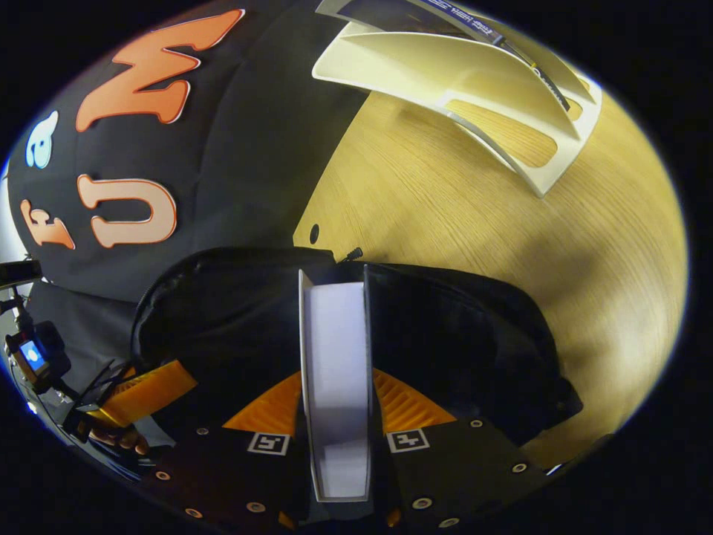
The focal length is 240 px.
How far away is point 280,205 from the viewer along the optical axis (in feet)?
2.094

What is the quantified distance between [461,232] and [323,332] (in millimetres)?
196

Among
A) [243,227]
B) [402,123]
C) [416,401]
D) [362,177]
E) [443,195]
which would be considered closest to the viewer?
[416,401]

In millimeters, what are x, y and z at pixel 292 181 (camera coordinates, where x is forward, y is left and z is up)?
(583, 163, 260)

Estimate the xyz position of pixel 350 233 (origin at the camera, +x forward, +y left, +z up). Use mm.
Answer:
(447, 10, 72)

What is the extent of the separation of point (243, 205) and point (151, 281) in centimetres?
54.3

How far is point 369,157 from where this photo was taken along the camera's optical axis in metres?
0.412

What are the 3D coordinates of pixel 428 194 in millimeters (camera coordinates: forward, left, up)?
(284, -94, 105)

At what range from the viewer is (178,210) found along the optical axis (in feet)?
1.608

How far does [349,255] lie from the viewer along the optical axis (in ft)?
1.393

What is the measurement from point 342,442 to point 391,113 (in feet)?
1.665

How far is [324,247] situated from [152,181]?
472 millimetres

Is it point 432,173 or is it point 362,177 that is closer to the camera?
point 432,173

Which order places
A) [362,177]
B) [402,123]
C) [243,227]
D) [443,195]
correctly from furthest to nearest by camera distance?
[243,227], [362,177], [402,123], [443,195]

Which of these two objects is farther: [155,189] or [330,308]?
[155,189]

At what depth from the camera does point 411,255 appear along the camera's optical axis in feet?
0.996

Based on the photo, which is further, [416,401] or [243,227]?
[243,227]

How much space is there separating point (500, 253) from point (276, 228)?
660 mm

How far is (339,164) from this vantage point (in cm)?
51.7

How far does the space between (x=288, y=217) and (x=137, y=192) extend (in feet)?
1.503

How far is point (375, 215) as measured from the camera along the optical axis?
1.253 feet

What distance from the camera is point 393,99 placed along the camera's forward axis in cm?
34.9

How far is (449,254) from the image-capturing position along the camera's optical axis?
251 mm
